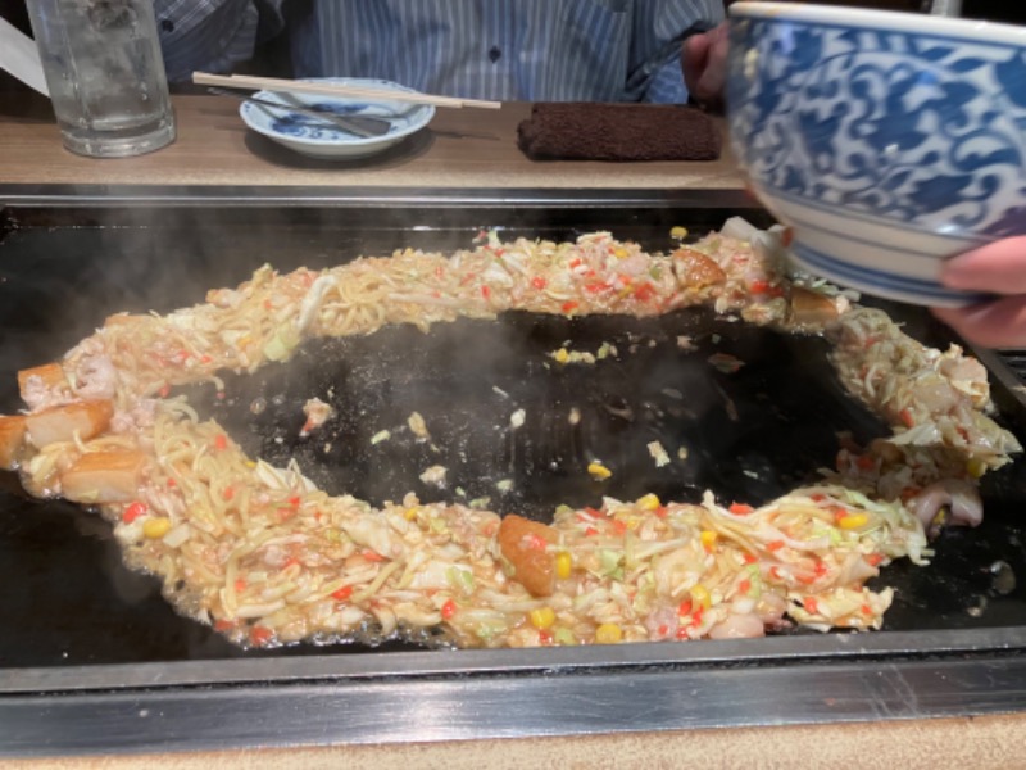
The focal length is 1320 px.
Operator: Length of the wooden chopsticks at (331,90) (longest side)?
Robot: 217 mm
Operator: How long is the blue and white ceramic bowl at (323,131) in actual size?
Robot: 131 mm
